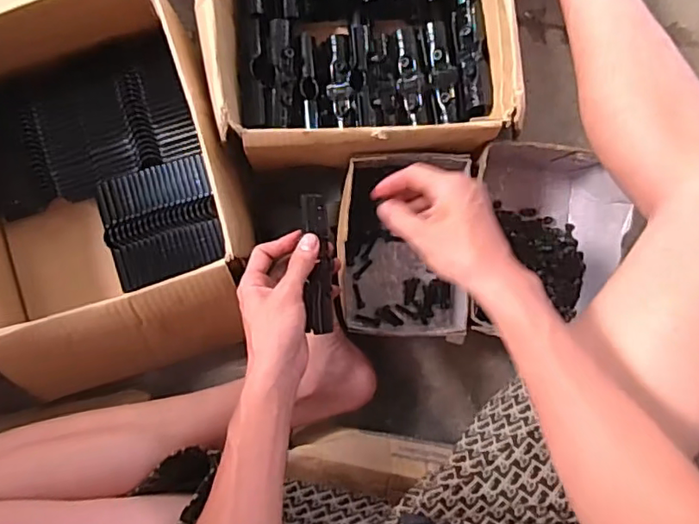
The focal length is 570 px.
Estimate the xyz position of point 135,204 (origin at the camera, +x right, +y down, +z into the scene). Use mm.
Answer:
(-255, -68, 664)

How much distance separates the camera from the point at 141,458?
0.486m

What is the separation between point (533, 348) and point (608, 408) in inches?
2.49

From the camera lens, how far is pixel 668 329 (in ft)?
1.578

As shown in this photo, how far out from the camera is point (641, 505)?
14.84 inches

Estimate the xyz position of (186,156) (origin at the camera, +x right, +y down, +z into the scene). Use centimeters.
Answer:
(-19.9, -12.9, 68.2)

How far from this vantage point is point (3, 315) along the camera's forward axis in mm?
628

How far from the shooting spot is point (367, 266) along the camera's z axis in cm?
70.4

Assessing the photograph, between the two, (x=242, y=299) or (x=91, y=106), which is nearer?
(x=242, y=299)

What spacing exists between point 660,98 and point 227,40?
1.463 ft

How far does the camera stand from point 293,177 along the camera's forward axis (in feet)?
2.269

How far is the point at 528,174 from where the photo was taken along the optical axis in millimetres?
732

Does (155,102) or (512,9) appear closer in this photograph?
(512,9)

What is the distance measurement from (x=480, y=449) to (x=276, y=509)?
18.5 centimetres

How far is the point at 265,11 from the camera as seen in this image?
0.655 metres

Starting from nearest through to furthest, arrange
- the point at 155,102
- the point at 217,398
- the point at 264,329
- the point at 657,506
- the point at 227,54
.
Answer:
1. the point at 657,506
2. the point at 264,329
3. the point at 217,398
4. the point at 227,54
5. the point at 155,102

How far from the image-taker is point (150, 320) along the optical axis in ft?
1.902

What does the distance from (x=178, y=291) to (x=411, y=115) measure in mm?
331

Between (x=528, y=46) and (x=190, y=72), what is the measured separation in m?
0.432

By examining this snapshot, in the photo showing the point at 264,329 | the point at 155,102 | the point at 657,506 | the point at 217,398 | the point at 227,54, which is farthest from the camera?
the point at 155,102

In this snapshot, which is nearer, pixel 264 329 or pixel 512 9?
pixel 264 329

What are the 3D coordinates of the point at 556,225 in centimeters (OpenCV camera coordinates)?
(25.4, -4.5, 71.5)

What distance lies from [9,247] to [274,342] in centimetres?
41.6
